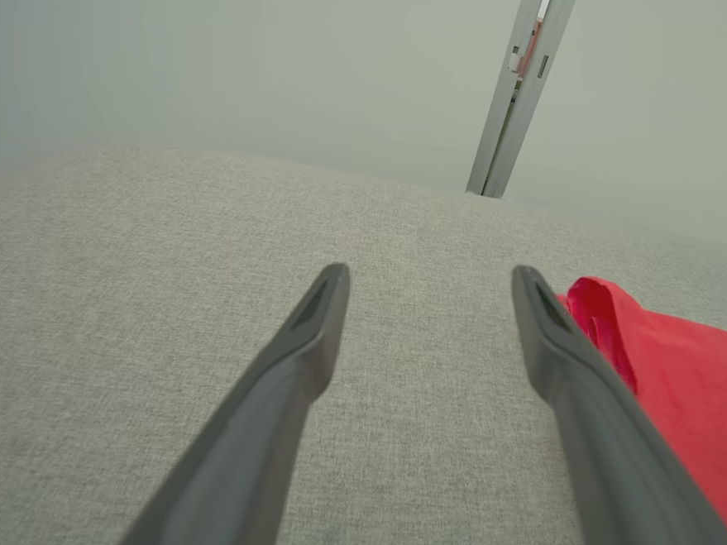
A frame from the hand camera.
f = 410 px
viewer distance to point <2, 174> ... 36.3 centimeters
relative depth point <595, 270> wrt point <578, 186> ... -39.2 centimeters
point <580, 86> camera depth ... 61.7 centimeters
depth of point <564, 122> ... 65.4 centimeters
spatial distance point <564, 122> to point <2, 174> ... 74.1 centimeters
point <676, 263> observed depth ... 36.8 centimeters
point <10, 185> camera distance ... 34.4 centimeters
